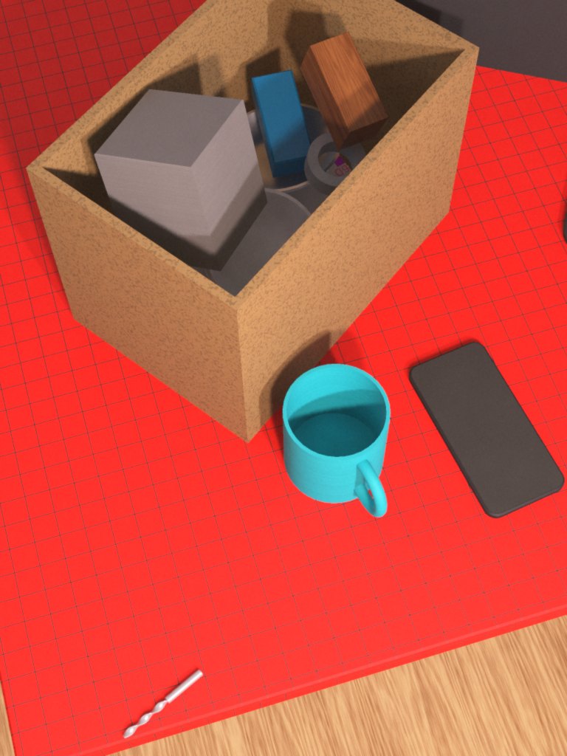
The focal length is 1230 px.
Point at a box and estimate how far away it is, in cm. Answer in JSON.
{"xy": [185, 175], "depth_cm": 88.6}
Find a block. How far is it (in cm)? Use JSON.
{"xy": [281, 122], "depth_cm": 104.1}
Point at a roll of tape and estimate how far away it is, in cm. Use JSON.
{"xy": [318, 173], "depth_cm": 101.0}
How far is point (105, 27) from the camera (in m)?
1.26
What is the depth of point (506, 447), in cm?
103.4
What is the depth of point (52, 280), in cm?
112.4
